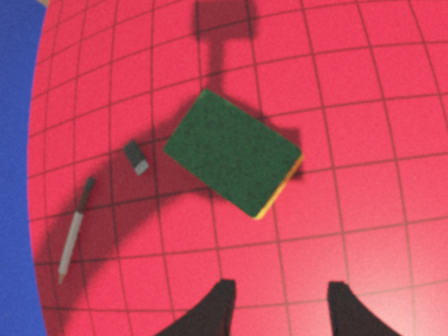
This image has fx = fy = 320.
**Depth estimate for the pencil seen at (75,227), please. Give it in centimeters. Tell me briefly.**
Around 32.8 cm.

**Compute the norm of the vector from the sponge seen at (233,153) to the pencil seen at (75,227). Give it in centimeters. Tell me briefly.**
roughly 19.9 cm

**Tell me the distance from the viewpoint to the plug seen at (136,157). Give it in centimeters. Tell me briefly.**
The plug seen at (136,157) sits about 31.1 cm away.

